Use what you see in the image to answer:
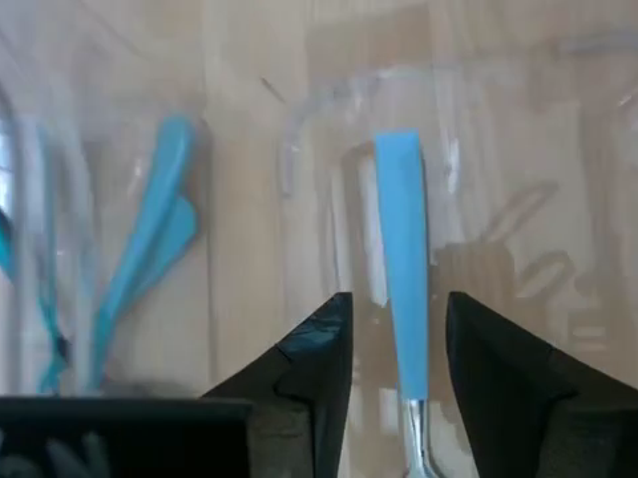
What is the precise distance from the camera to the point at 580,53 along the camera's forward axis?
0.449 feet

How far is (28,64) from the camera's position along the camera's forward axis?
0.711ft

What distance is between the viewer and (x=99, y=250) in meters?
0.193

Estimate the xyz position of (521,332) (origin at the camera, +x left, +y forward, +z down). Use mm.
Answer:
(-38, 78, 18)

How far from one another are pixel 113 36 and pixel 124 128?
0.144ft

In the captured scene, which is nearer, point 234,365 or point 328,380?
point 328,380

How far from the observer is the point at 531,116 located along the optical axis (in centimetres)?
14.1

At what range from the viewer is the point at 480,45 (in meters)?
0.148

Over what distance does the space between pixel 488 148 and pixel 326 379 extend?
4.31 inches

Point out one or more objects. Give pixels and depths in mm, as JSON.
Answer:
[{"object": "blue-handled spoon", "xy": [400, 299], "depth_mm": 141}]

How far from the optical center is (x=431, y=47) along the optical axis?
6.05 inches

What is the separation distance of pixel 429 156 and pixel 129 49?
142mm

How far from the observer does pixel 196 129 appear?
18.2 cm

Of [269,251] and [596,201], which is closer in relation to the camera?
[596,201]

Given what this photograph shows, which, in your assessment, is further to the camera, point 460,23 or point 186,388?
point 186,388

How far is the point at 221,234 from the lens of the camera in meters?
0.175

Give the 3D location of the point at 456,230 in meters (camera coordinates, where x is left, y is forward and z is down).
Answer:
(-0.047, 0.145, -0.003)

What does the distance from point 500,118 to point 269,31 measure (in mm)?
98
